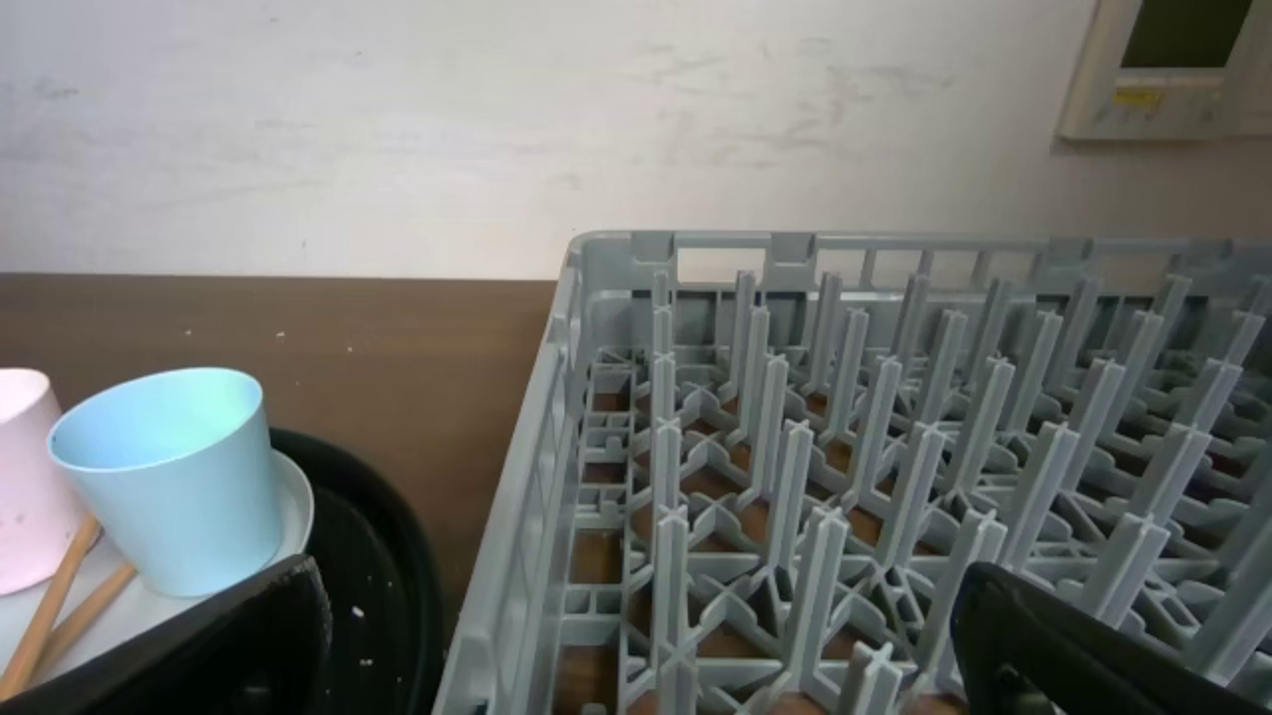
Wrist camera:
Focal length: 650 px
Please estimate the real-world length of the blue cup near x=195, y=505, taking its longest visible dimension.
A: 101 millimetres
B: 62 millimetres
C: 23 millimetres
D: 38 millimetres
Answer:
A
